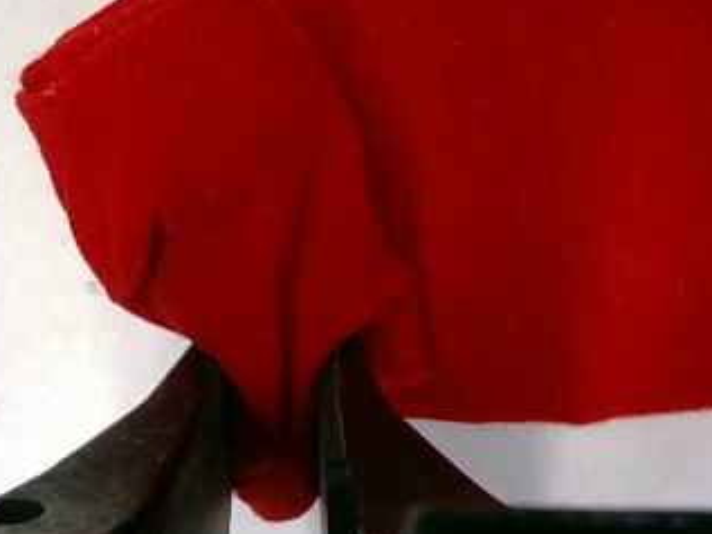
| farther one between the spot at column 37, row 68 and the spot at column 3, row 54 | the spot at column 3, row 54 |
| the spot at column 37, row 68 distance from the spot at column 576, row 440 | 4.3 inches |
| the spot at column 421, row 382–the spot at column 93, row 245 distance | 2.3 inches |
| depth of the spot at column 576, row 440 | 6.2 inches |
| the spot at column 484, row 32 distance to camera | 5.0 inches |
